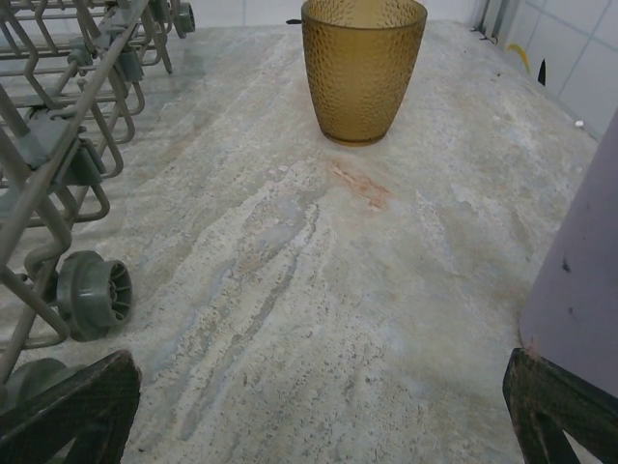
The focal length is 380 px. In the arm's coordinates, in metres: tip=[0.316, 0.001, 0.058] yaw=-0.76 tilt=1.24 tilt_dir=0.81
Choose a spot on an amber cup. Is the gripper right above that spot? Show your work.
Amber cup: at (364, 68)
Spot straight below the gripper: (320, 437)
Offset right in the image ~ 0.026 m
Offset up in the image ~ 0.171 m
Image right, in the arm's axes = (cos(yaw), sin(yaw)) = (cos(-0.76), sin(-0.76)) = (0.725, -0.689)
Image up, in the arm's axes = (-sin(yaw), cos(yaw)) = (0.689, 0.725)
Move = offset right * image right + offset up * image up = 0.026 * (0.725, -0.689) + 0.171 * (0.689, 0.725) = (0.137, 0.106) m
Target = tip + move = (0.316, 0.001) + (0.137, 0.106) = (0.453, 0.107) m
Distance to move = sqrt(0.137**2 + 0.106**2) = 0.173 m
Lined up (within 0.02 m)? 0.173 >= 0.02, so no
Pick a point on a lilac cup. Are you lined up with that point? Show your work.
Lilac cup: at (579, 291)
Spot straight below the gripper: (320, 437)
Offset right in the image ~ 0.082 m
Offset up in the image ~ 0.028 m
Image right, in the arm's axes = (cos(yaw), sin(yaw)) = (cos(-0.76), sin(-0.76)) = (0.725, -0.689)
Image up, in the arm's axes = (-sin(yaw), cos(yaw)) = (0.689, 0.725)
Move = offset right * image right + offset up * image up = 0.082 * (0.725, -0.689) + 0.028 * (0.689, 0.725) = (0.079, -0.036) m
Target = tip + move = (0.316, 0.001) + (0.079, -0.036) = (0.395, -0.035) m
Distance to move = sqrt(0.079**2 + (-0.036)**2) = 0.087 m
Lined up (within 0.02 m)? 0.087 >= 0.02, so no
